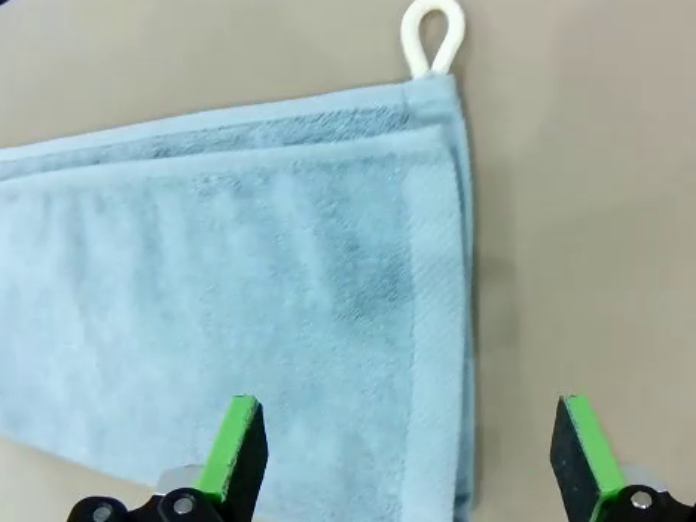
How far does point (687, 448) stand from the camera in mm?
165

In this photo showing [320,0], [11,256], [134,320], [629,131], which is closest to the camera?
[629,131]

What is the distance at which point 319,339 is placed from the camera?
20.7 cm

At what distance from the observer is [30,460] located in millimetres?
315

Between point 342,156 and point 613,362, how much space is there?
4.72 inches

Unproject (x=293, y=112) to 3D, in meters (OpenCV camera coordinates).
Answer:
(-0.021, -0.055, 0.195)

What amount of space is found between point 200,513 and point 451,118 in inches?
5.52

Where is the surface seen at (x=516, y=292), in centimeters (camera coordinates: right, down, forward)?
(5.8, 1.1, 17.9)

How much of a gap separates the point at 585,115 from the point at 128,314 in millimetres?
213

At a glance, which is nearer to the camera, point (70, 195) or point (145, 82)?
point (145, 82)

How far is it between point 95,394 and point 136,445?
0.115 feet

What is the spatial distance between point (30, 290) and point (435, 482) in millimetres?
238

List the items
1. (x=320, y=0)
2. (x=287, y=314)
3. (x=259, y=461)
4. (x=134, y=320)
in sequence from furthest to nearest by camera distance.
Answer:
1. (x=134, y=320)
2. (x=287, y=314)
3. (x=320, y=0)
4. (x=259, y=461)

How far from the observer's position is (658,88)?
149 millimetres

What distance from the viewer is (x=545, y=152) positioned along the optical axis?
6.57 inches

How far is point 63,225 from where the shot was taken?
251mm

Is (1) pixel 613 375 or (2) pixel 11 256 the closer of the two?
(1) pixel 613 375

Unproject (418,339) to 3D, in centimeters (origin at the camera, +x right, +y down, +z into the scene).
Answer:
(2.5, 2.8, 19.2)

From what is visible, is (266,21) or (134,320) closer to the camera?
(266,21)

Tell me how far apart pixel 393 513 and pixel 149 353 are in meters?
0.132

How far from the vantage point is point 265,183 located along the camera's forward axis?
202mm

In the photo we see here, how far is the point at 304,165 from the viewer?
0.640 ft

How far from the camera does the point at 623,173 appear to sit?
158 mm
